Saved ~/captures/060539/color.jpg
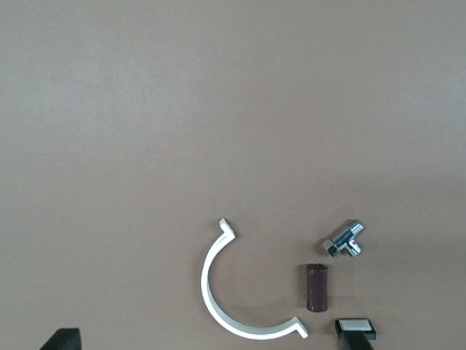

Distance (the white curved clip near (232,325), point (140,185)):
9.1 inches
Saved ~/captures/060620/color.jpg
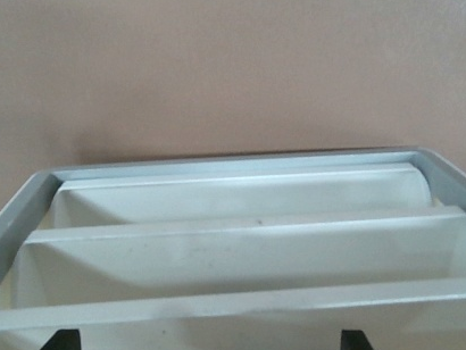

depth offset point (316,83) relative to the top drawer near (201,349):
4.3 inches
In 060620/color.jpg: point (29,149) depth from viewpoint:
12.7 inches
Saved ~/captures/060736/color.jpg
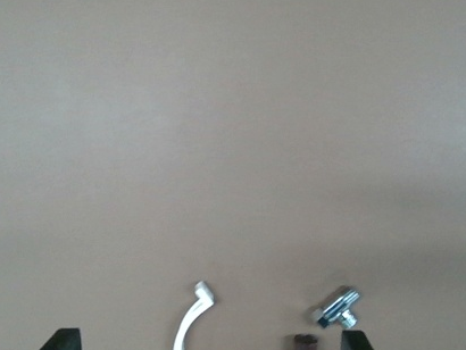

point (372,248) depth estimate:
20.7 inches
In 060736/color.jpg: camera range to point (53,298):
21.6 inches
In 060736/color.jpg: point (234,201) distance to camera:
20.9 inches
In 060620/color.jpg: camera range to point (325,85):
12.0 inches
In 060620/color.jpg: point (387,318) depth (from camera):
7.4 inches
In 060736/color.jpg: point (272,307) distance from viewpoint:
21.1 inches
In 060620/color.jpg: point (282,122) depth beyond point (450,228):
2.7 inches
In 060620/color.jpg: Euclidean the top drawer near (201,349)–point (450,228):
6.1 inches
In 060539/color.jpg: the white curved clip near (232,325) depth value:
23.8 inches
